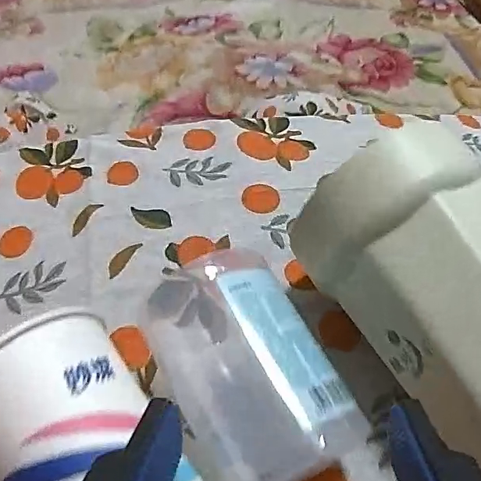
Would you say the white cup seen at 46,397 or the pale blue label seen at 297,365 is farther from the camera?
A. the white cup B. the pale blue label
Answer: B.
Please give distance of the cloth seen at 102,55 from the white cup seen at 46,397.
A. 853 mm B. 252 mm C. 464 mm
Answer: A.
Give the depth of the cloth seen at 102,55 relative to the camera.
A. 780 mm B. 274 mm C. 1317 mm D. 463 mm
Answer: A.
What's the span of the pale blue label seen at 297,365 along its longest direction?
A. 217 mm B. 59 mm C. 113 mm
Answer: B.
